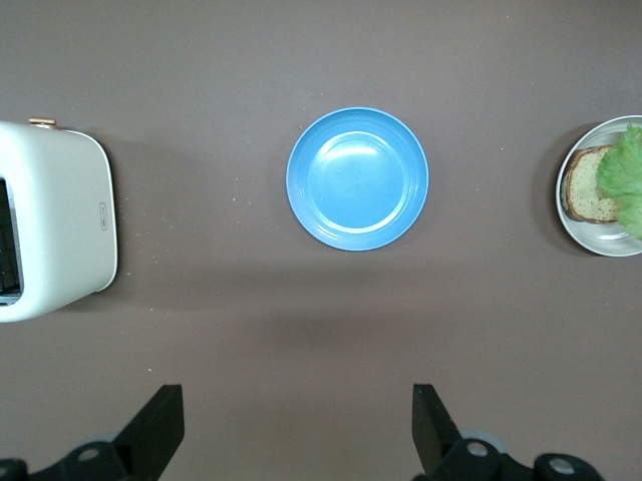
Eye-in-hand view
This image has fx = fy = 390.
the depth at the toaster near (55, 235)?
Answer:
approximately 438mm
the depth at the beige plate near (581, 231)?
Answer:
approximately 569mm
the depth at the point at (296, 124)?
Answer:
approximately 555mm
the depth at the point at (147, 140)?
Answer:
approximately 558mm
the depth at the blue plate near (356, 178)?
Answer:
approximately 561mm
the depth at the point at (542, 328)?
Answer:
approximately 606mm
